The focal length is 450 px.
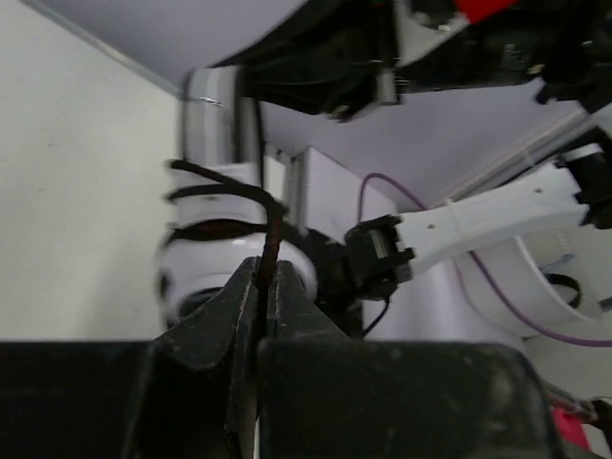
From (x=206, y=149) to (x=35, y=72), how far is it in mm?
394

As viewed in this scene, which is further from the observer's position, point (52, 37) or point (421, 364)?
point (52, 37)

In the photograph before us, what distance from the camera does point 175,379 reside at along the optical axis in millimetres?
43

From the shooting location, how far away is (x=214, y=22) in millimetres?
625

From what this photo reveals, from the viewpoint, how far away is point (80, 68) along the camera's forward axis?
54.0 cm

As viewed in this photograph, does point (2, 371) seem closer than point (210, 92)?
Yes

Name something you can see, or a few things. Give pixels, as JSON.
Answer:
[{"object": "cable", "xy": [273, 241]}]

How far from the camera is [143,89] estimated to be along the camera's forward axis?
0.594 m

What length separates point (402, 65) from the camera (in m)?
0.232

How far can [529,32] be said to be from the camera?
0.855ft

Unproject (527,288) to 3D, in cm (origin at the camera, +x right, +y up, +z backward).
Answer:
(39.0, -10.4, -79.9)

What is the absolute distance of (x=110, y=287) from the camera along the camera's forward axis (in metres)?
0.424

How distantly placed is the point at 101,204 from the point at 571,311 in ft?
2.592

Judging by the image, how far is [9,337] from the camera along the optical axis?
0.346 m

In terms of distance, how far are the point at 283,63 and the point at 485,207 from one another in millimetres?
334

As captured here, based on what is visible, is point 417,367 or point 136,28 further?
point 136,28

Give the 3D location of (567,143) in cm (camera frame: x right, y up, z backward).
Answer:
(42.9, 14.2, -74.2)

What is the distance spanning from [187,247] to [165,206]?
30.0 cm
